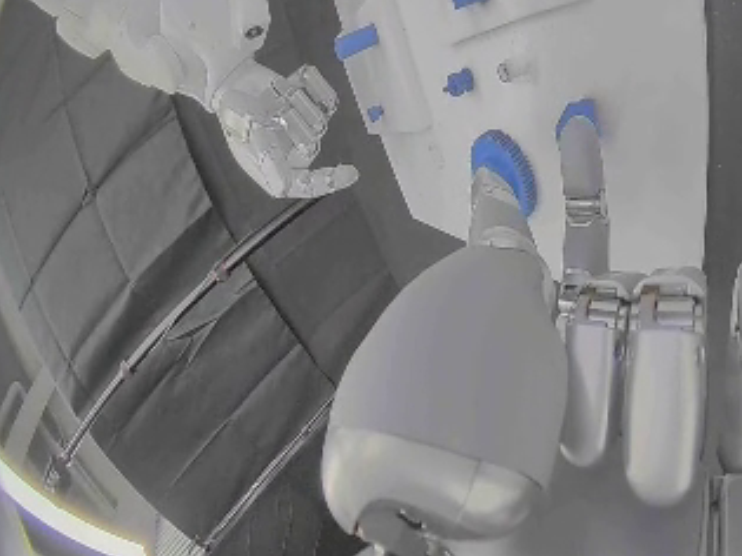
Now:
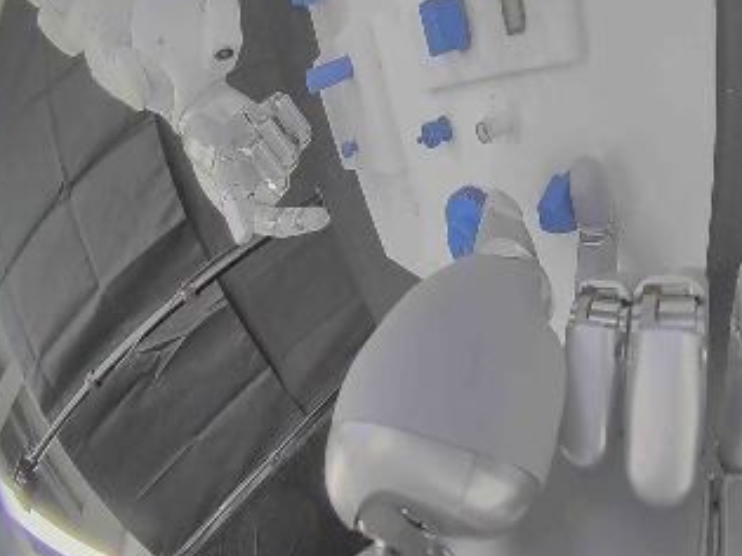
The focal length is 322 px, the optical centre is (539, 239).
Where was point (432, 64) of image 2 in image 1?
[455, 18]
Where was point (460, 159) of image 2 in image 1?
[482, 104]
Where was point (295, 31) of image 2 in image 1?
[315, 12]
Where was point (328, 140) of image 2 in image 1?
[353, 107]
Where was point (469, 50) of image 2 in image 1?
[489, 1]
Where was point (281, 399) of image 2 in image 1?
[311, 373]
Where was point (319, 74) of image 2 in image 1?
[345, 43]
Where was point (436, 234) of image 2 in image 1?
[460, 183]
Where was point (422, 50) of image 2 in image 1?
[447, 5]
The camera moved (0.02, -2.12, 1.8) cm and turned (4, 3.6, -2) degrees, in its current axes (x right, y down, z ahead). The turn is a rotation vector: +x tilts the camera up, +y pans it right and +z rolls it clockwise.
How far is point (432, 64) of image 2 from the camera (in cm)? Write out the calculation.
Same point in image 1: (455, 18)
Lens distortion: too large to triangulate
Estimated depth ≈ 17.1 cm
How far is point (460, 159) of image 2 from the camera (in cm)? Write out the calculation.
Same point in image 1: (482, 104)
Lens distortion: too large to triangulate
Estimated depth ≈ 20.7 cm
